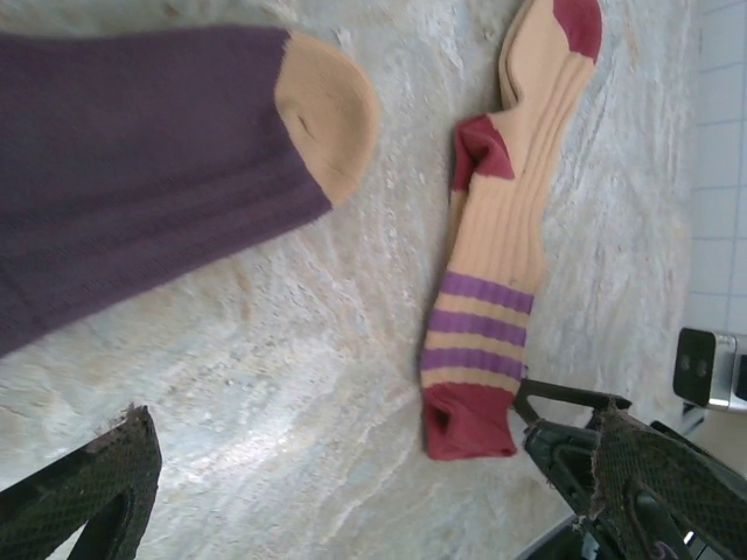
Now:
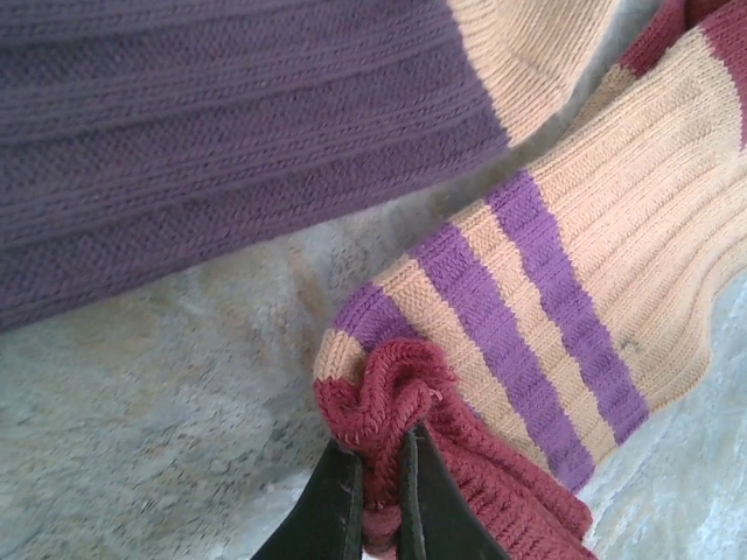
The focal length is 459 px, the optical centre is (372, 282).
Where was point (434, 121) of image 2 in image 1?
[296, 200]
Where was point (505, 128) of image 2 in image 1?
[330, 199]
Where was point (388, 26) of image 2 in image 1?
[272, 162]
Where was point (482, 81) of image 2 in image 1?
[317, 181]
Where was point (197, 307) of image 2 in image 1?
[191, 291]
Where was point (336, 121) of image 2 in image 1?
[253, 204]
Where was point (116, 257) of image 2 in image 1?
[164, 267]
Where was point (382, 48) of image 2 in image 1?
[270, 171]
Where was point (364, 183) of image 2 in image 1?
[267, 229]
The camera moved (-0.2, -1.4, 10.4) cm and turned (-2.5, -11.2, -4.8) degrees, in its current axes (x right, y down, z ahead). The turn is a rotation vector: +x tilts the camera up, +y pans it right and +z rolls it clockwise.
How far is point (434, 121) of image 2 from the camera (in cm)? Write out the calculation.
Match in image 1: (296, 200)
Lens distortion: small
Without the rotation = (296, 200) rotated by (2.5, 11.2, 4.8) degrees = (394, 178)
Shift in y = 178 - 121 = 57 px
Pixels from centre = 178 - 282 = -104 px
Depth = (focal length * move down - pixels from centre * move ahead) / shift = (459 * (-1.4) - (-104) * 10.4) / 57 = (-642.6 - (-1081.6)) / 57 = 439 / 57 = 7.7 cm
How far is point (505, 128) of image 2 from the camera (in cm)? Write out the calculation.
Match in image 1: (330, 199)
Lens distortion: small
Without the rotation = (330, 199) rotated by (2.5, 11.2, 4.8) degrees = (428, 178)
Shift in x = 428 - 505 = -77 px
Pixels from centre = 428 - 372 = 56 px
Depth = (focal length * move right - pixels from centre * move ahead) / shift = (459 * (-0.2) - 56 * 10.4) / (-77) = (-91.8 - 582.4) / (-77) = -674.2 / (-77) = 8.8 cm
